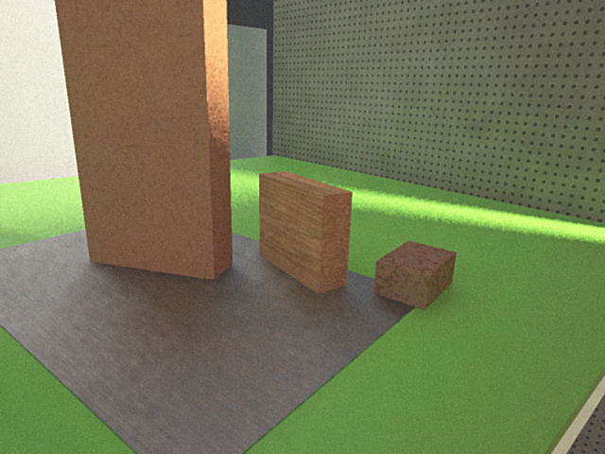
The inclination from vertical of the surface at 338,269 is 0°.
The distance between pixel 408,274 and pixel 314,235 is 0.078 meters.
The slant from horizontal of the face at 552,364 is 0°.
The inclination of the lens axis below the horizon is 18°.
